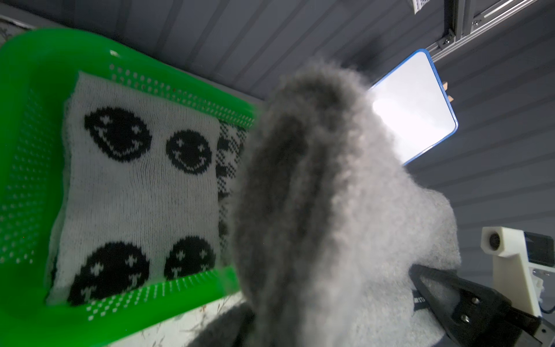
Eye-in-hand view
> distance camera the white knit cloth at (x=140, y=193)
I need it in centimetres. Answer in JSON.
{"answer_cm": 22.0}
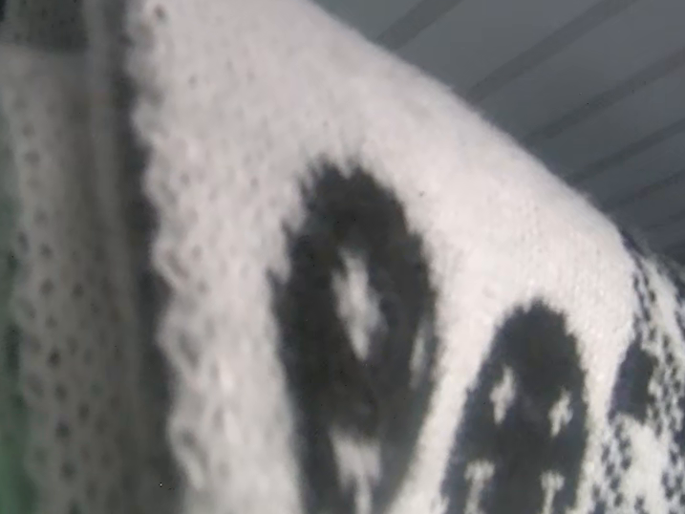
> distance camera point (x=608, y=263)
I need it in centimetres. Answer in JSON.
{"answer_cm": 18.2}
